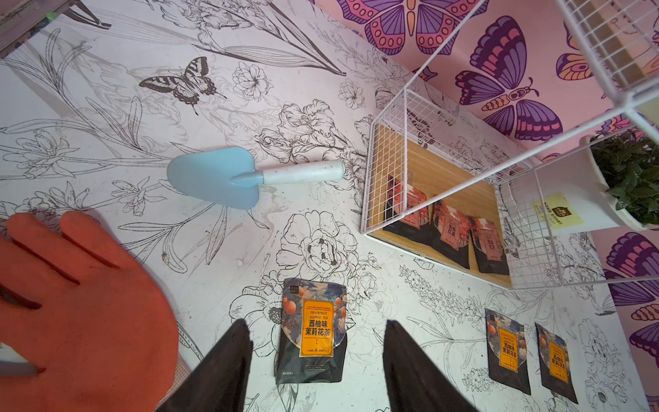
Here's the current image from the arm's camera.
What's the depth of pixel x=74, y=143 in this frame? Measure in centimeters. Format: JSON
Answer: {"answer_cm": 21.7}
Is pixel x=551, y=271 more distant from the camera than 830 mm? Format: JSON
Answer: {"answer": false}
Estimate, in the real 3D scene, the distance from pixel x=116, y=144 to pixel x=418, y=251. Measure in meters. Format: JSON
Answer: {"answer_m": 0.376}
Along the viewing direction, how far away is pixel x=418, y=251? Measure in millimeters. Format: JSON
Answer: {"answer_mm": 328}
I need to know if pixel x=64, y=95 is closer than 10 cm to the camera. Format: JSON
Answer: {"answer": false}
